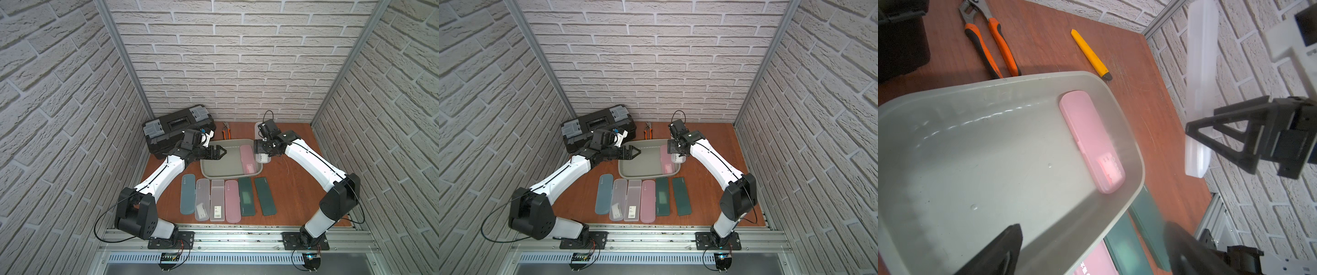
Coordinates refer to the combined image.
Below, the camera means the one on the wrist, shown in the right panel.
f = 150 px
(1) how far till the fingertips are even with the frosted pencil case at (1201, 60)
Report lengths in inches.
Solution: roughly 5.8 in
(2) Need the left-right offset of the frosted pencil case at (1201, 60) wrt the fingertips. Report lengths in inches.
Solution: right: 5.1 in
